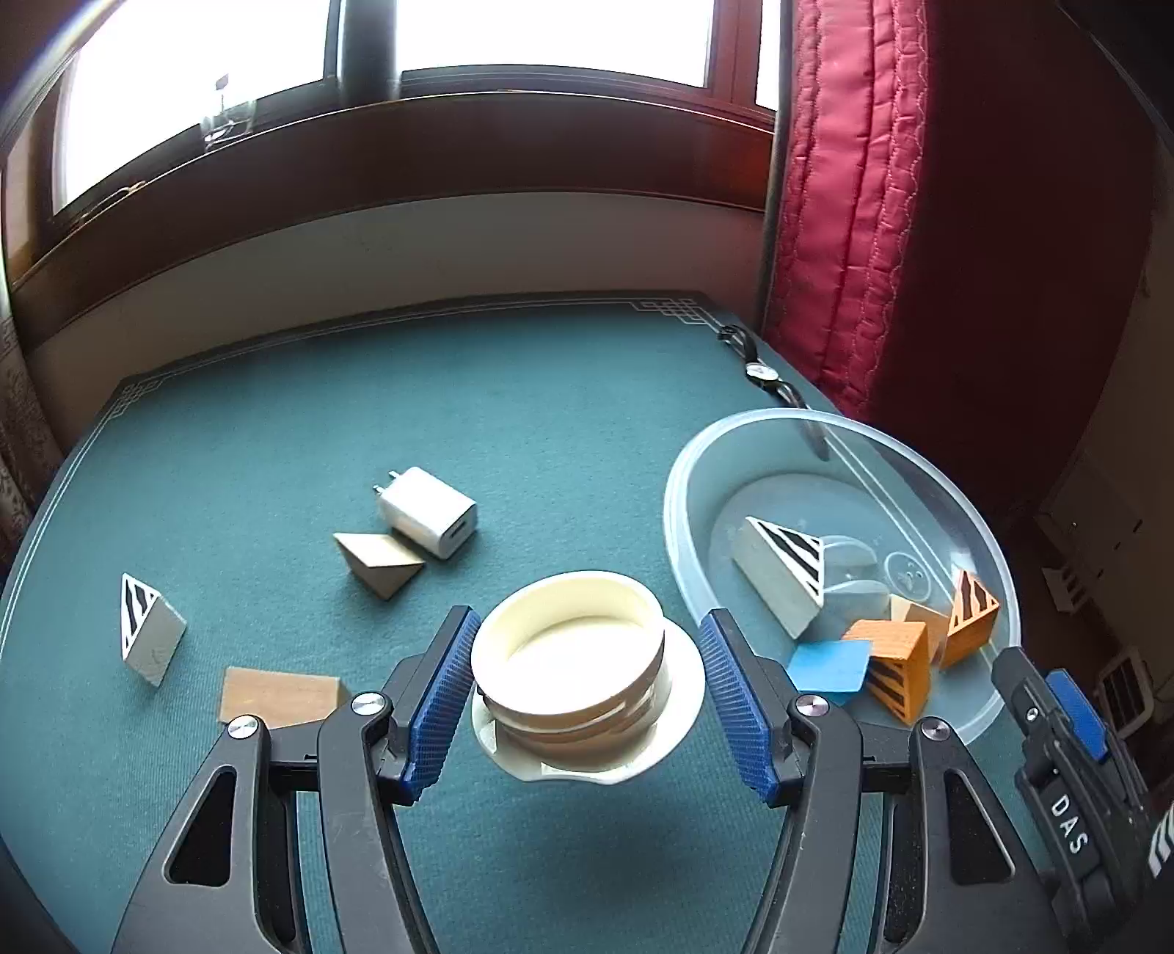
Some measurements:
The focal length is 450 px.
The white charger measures 0.032 metres across.
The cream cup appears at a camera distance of 0.111 metres.
